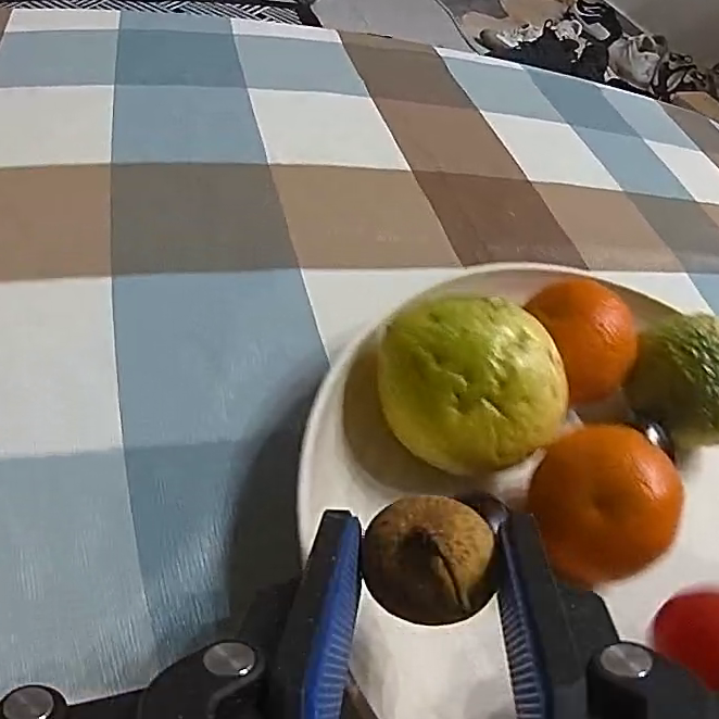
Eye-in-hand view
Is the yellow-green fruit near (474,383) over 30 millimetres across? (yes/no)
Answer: yes
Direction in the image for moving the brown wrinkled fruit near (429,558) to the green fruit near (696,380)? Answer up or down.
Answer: up
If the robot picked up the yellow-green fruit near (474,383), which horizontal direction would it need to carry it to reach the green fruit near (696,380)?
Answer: right
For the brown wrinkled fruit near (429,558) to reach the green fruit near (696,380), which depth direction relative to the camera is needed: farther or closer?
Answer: farther
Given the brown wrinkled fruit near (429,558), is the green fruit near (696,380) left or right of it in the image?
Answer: right
